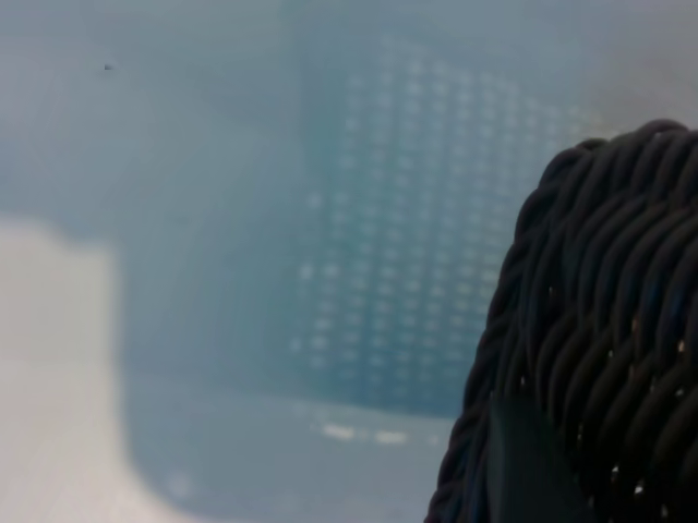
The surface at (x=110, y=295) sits 14 cm from the camera.
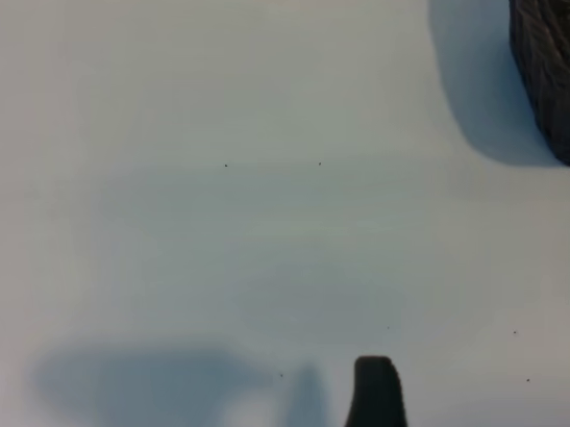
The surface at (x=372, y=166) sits 31 cm from the camera.
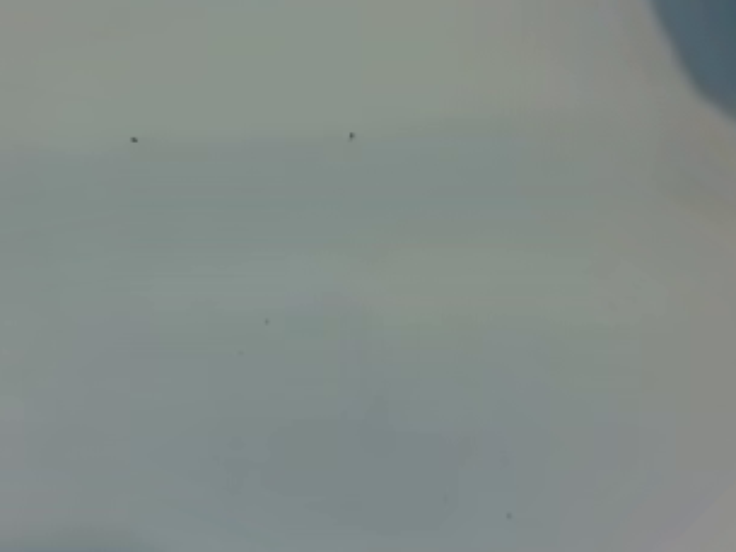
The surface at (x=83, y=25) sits 33 cm from the camera.
